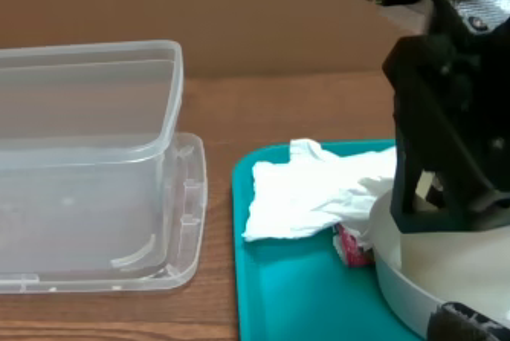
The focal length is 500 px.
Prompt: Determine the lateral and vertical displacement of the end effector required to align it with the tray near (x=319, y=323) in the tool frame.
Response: 0.073 m to the right and 0.147 m down

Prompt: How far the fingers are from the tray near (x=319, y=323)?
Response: 0.217 m

